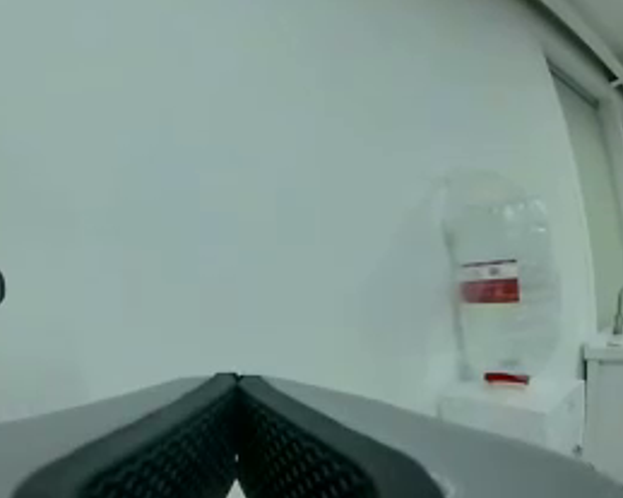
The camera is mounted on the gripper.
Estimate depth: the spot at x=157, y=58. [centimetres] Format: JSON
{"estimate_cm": 65.4}
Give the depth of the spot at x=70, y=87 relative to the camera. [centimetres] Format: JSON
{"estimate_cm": 55.4}
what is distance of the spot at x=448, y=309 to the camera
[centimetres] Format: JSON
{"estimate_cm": 100.1}
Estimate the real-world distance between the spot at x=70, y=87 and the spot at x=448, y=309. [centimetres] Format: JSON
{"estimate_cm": 105.3}
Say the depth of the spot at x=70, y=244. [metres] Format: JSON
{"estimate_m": 0.537}
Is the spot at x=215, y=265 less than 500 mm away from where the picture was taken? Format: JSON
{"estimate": false}
